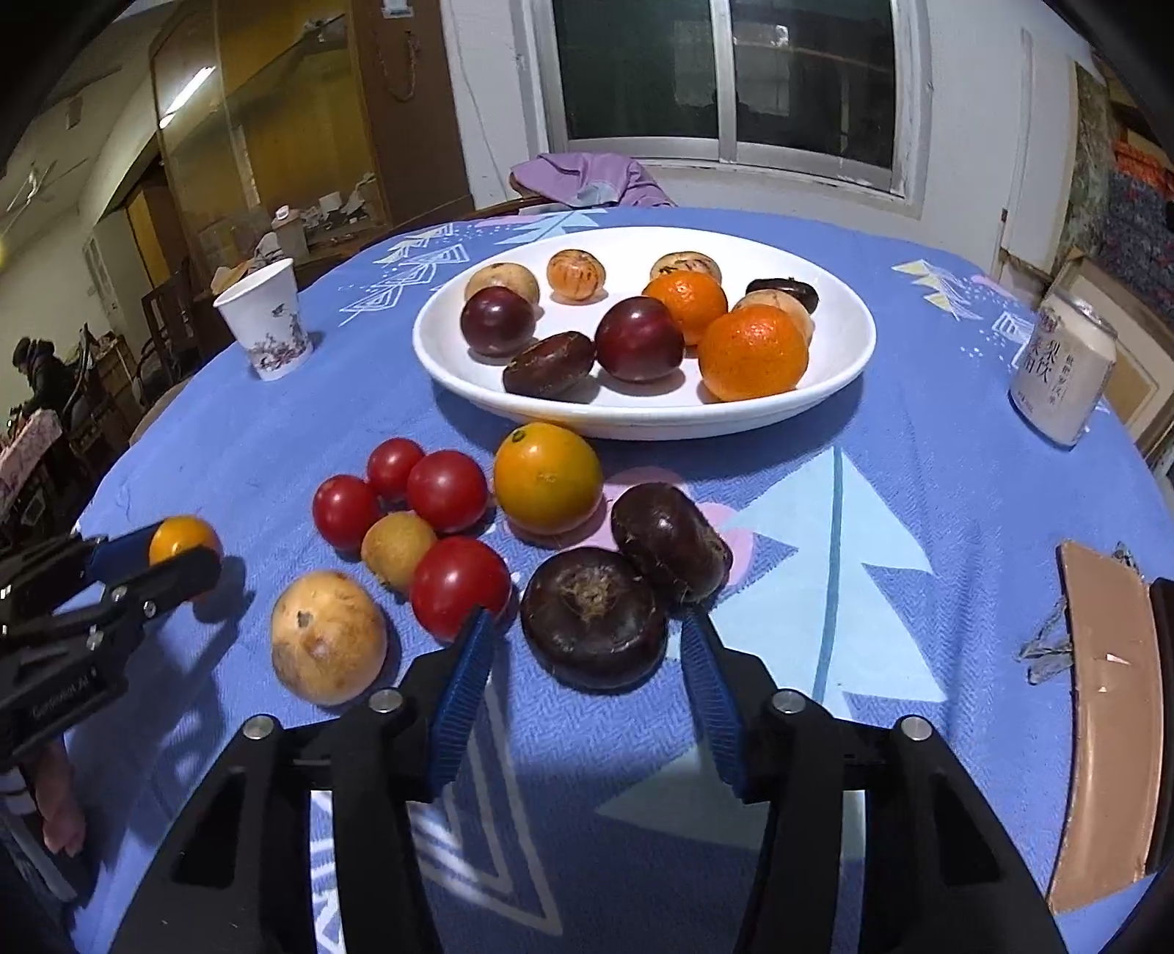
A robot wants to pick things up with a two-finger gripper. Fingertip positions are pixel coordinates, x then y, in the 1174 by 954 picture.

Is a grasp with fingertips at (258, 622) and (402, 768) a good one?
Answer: Yes

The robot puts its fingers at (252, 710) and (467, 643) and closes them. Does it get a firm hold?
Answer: Yes

